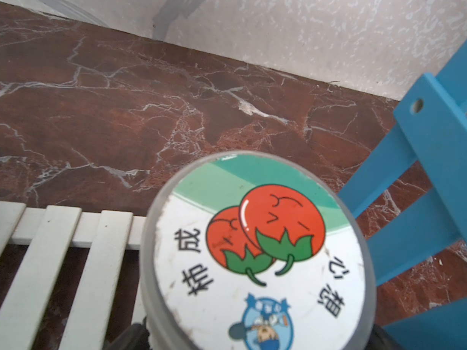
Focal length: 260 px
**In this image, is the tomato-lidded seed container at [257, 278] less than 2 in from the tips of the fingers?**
Yes.

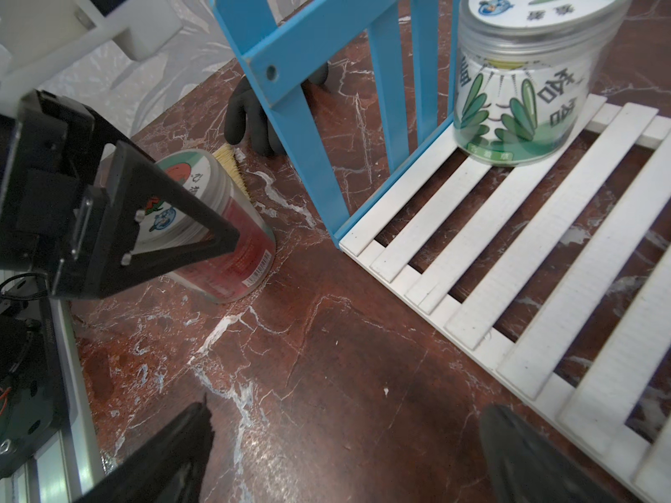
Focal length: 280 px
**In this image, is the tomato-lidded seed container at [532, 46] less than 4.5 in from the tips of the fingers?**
No.

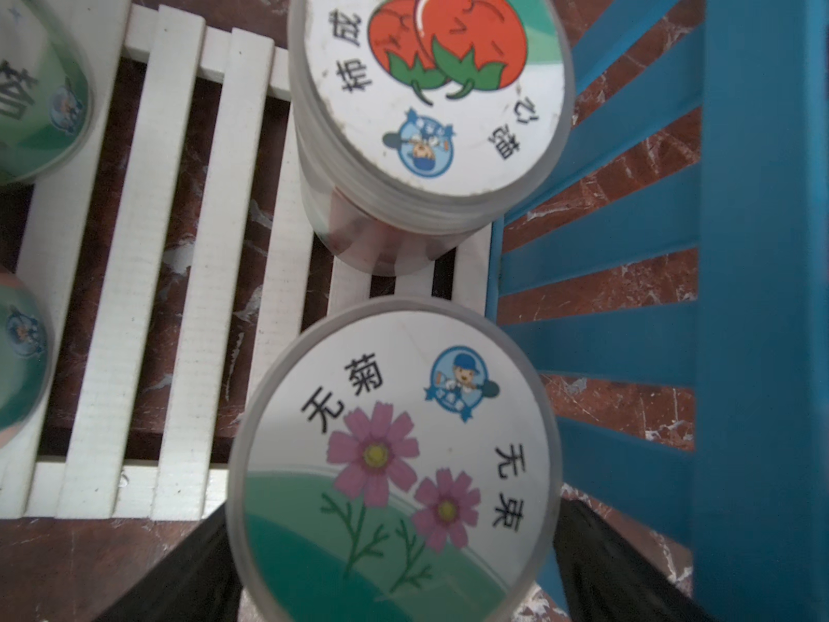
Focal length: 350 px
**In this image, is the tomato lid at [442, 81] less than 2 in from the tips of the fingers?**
No.

